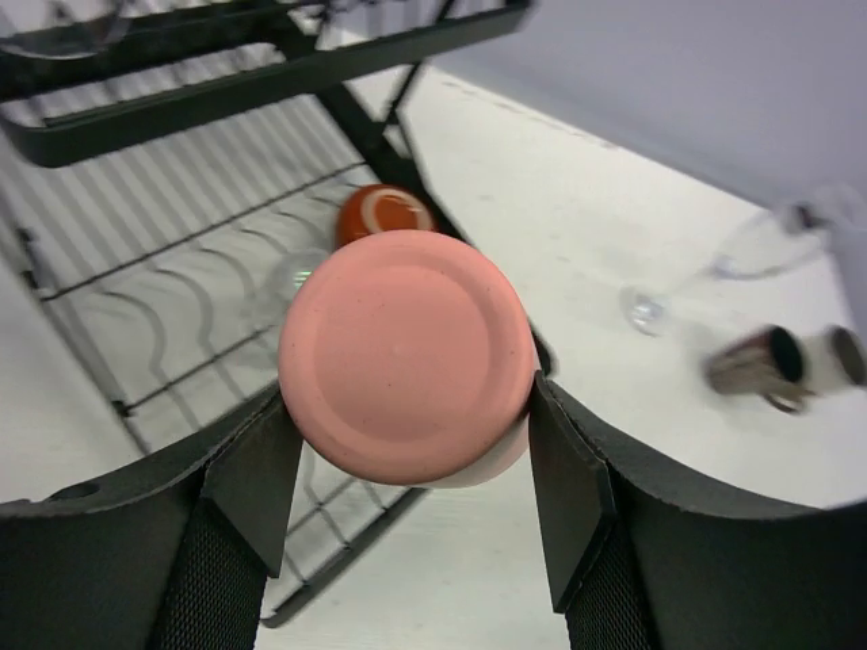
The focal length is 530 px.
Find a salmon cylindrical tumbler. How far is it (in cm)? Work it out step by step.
Pixel: (408, 362)
Endpoints: (391, 484), (424, 231)
Apparent size = sqrt((424 - 391)^2 + (484 - 231)^2) = 255 px
True size ≈ 6.3 cm
Depth = focal length * true size / apparent size = 530 * 6.3 / 255 = 13.1 cm
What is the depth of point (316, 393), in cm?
12.3
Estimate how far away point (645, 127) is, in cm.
72.6
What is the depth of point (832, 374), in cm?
59.7
